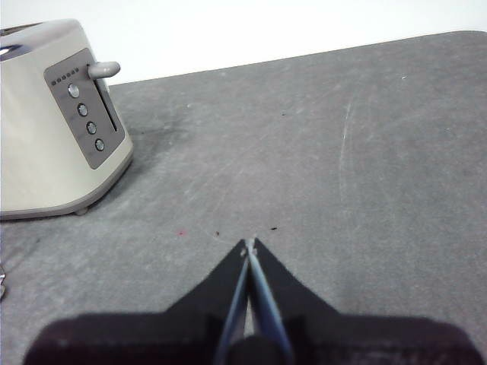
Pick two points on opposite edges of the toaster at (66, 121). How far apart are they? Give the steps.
True size ~ 19.9 cm
Endpoints: (66, 20), (66, 213)
Apparent size = 213 - 20 = 193 px
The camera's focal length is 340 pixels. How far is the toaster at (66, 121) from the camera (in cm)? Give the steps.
Distance = focal length * true size / apparent size = 340 * 19.9 / 193 = 35.1 cm
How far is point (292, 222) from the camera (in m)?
0.31
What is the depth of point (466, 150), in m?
0.35
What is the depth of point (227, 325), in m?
0.08
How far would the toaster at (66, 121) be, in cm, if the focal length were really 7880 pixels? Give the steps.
Distance = focal length * true size / apparent size = 7880 * 19.9 / 193 = 812.5 cm
